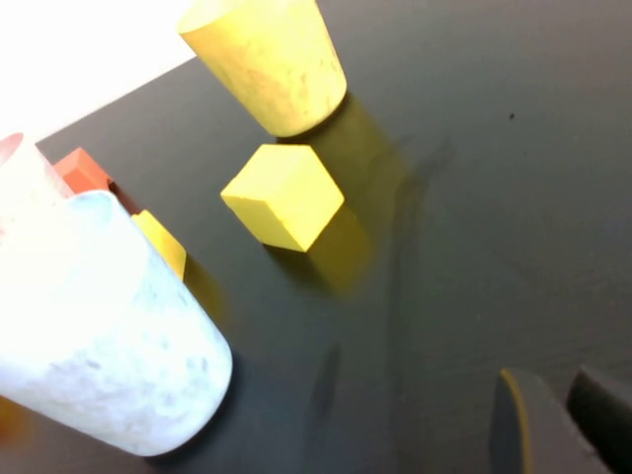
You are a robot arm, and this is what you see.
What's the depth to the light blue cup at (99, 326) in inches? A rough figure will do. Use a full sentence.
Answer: The distance between the camera and the light blue cup at (99, 326) comes out to 7 in.
